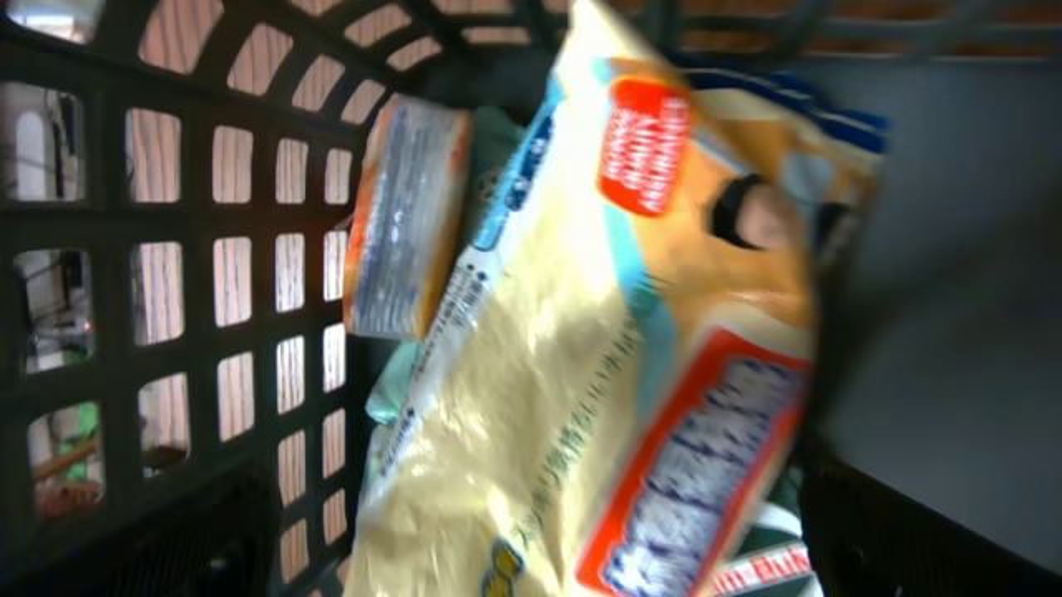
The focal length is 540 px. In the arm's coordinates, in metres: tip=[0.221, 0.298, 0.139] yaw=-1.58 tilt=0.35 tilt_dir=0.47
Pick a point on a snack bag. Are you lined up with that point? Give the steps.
Snack bag: pixel (594, 428)
Spot straight below the gripper: (568, 383)
Error right in the picture ≈ 0.008 m
Error up in the picture ≈ -0.012 m
Picture right, in the arm's axes = (cos(yaw), sin(yaw)) = (cos(-1.58), sin(-1.58)) = (-0.009, -1.000)
Picture up, in the arm's axes = (-sin(yaw), cos(yaw)) = (1.000, -0.009)
Move = error right · picture right + error up · picture up = 0.008 · (-0.009, -1.000) + (-0.012) · (1.000, -0.009) = (-0.012, -0.008) m
Goal = tip + move = (0.221, 0.298) + (-0.012, -0.008) = (0.209, 0.290) m
Distance to move = √((-0.012)² + (-0.008)²) = 0.014 m
Lined up (within 0.02 m)? 0.014 < 0.02, so yes
